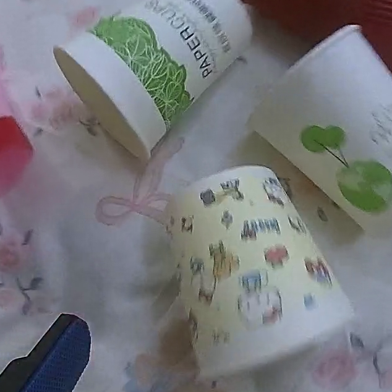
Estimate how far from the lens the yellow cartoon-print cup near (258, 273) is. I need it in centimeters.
~12.8 cm

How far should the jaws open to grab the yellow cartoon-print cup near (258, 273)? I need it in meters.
~0.056 m

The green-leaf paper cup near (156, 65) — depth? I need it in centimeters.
~15.0 cm

